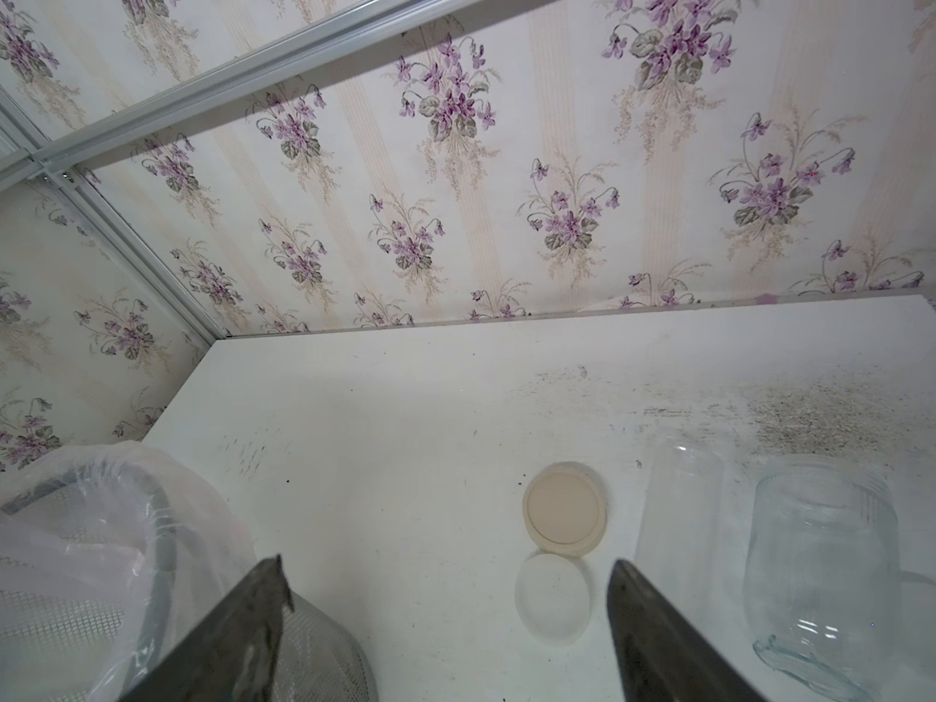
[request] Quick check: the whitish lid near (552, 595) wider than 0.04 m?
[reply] yes
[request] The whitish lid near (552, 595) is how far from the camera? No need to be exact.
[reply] 0.37 m
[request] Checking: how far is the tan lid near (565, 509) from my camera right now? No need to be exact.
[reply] 0.40 m
